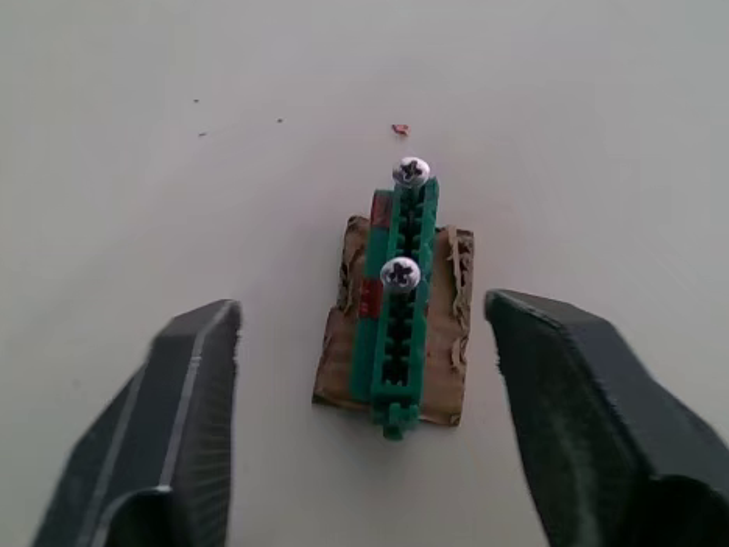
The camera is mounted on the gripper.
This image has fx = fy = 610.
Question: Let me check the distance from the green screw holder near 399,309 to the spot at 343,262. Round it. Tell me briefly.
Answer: The distance is about 1 inch.

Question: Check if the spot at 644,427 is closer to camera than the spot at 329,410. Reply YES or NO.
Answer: YES

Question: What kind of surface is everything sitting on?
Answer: Everything is on a plain, pale surface with a few small specks on it.

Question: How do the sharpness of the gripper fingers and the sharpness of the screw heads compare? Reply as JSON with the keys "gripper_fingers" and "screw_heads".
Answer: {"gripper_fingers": "blurry", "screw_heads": "fairly sharp"}

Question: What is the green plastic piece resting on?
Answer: It is resting on a piece of brown cardboard.

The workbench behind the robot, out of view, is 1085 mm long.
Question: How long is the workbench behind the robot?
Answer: 1085 mm

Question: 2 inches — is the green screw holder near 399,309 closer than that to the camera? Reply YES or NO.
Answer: NO

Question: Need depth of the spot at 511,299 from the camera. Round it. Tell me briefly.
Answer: 4 inches or so.

